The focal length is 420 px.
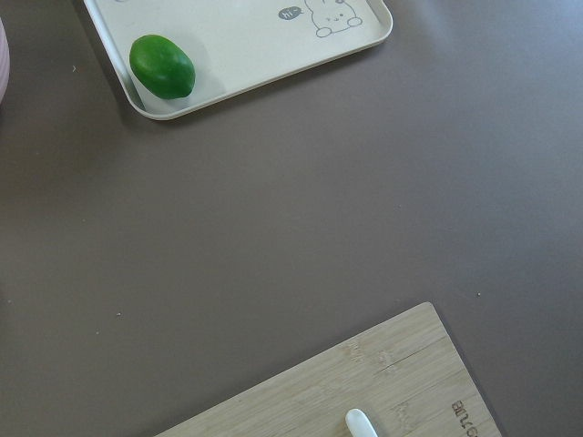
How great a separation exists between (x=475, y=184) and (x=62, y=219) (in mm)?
395

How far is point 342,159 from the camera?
42.2cm

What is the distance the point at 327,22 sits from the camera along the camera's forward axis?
0.468 metres

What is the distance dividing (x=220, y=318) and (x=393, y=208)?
7.54 inches

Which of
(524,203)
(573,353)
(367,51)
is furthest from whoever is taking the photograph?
(367,51)

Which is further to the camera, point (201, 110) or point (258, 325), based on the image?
point (201, 110)

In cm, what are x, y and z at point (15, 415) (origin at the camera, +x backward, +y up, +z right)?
(-32.0, -14.8, -21.1)

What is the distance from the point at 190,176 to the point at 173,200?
29 mm

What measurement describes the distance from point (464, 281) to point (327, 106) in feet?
0.721

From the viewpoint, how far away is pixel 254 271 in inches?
14.83

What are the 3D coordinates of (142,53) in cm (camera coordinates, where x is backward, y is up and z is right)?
(-38.0, 15.1, -13.4)

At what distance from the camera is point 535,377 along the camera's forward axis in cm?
37.7

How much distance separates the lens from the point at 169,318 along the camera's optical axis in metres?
0.356

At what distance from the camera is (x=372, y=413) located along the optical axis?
0.340 metres

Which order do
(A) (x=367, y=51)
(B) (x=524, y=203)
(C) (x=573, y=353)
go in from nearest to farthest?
(C) (x=573, y=353) < (B) (x=524, y=203) < (A) (x=367, y=51)

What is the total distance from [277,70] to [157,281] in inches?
9.57

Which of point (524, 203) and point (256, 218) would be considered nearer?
point (256, 218)

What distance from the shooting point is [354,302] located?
1.242ft

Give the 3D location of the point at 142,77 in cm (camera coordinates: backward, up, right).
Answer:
(-38.6, 13.1, -13.6)

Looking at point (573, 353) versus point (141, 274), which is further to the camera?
point (573, 353)

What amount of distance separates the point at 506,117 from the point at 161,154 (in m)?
0.366

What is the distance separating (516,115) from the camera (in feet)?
1.527

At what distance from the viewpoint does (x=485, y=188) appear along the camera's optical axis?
0.432 metres
